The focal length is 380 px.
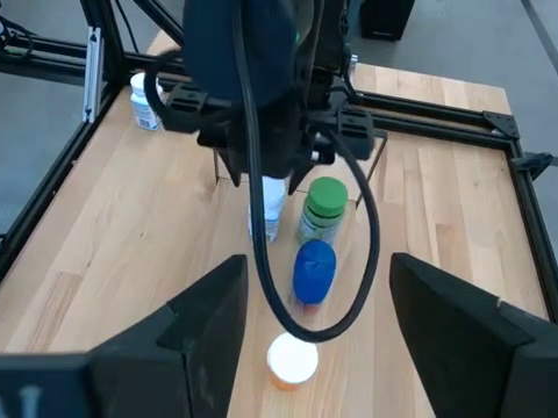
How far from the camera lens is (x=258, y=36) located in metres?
0.190

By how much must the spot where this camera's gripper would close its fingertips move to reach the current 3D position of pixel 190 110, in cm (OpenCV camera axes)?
(-8.7, -10.0, 20.6)

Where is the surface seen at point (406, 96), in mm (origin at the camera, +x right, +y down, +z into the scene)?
(252, -222, 738)

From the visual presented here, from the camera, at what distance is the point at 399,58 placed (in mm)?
2226

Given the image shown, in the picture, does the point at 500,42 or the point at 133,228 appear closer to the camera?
the point at 133,228

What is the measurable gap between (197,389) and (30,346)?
0.483m

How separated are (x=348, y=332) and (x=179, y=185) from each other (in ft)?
1.076

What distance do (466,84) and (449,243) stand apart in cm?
40.7

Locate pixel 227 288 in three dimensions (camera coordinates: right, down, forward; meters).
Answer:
(-0.011, 0.017, 0.080)

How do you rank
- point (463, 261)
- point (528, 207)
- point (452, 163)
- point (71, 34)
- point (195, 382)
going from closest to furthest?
point (195, 382) < point (463, 261) < point (528, 207) < point (452, 163) < point (71, 34)

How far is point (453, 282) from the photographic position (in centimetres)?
8.3

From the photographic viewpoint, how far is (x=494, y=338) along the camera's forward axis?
62 mm

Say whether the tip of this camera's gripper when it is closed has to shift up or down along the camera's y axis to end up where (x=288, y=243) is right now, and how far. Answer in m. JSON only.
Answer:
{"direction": "down", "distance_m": 0.026}

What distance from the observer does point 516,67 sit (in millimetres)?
2290

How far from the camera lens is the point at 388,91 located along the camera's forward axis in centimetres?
74.4

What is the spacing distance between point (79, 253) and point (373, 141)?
0.414 m

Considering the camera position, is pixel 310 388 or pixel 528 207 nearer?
pixel 310 388

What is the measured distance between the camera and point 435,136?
2.235 feet

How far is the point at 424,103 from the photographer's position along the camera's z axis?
0.705 metres

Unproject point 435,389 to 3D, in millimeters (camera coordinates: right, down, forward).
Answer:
(35, 40, 82)

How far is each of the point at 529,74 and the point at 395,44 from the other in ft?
2.760

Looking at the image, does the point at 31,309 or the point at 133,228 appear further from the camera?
the point at 133,228

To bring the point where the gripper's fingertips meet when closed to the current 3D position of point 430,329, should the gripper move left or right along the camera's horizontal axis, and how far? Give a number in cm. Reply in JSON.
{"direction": "right", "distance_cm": 2.1}

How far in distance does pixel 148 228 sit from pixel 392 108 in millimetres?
486

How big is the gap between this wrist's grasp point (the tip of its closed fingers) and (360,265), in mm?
434

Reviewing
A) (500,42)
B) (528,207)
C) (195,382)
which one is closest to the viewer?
(195,382)

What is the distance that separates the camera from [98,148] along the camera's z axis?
0.615 metres
